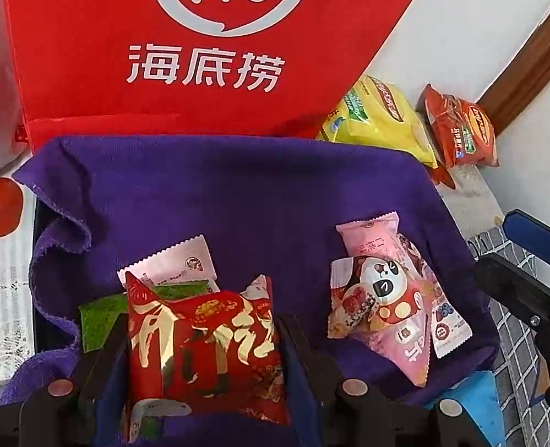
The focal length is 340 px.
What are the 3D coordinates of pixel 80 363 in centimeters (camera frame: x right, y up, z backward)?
(-5.3, -3.9, -7.7)

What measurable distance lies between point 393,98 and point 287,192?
20.5 centimetres

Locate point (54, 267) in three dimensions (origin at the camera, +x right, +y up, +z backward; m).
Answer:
(-0.108, -0.022, -0.140)

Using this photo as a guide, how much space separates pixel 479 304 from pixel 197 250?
244 millimetres

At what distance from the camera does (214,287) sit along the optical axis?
0.180 meters

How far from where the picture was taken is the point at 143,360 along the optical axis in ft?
0.278

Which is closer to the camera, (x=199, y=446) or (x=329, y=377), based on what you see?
(x=329, y=377)

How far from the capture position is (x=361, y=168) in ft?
0.978

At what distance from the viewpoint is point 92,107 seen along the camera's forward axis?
0.569ft

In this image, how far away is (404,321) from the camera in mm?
191

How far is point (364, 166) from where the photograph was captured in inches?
11.74

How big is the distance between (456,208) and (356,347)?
259 millimetres

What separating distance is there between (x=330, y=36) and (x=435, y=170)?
29.1cm

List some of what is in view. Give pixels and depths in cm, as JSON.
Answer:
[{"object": "pale pink packet", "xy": [178, 261], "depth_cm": 18.4}, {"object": "yellow chips bag", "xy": [376, 118], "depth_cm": 32.1}, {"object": "purple cloth", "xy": [239, 196], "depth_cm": 24.5}, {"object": "orange chips bag", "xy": [461, 129], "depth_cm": 43.1}, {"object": "green packet", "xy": [101, 322], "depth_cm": 12.0}]

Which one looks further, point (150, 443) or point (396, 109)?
point (396, 109)

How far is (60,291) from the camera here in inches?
5.38

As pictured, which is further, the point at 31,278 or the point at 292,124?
the point at 292,124

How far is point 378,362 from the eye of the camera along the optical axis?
21.8 cm
